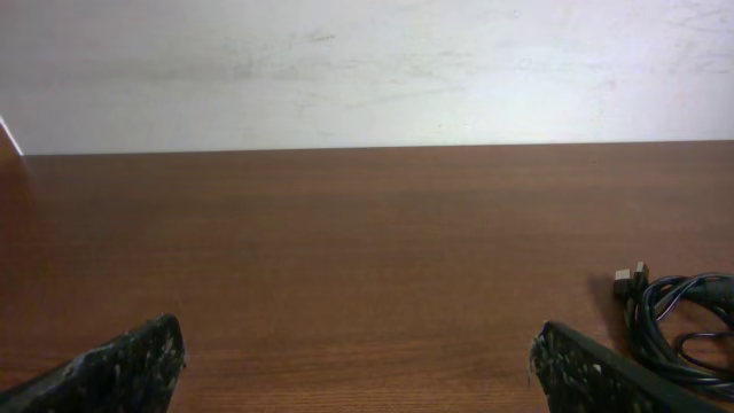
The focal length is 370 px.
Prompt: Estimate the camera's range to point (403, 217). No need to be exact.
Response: 17 in from the camera.

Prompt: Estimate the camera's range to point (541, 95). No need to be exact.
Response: 23 in from the camera.

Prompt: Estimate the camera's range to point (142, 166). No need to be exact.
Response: 22 in from the camera.

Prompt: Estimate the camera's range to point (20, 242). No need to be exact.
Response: 16 in from the camera.

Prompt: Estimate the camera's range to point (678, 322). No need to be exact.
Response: 12 in from the camera.

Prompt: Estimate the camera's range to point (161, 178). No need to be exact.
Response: 21 in from the camera.

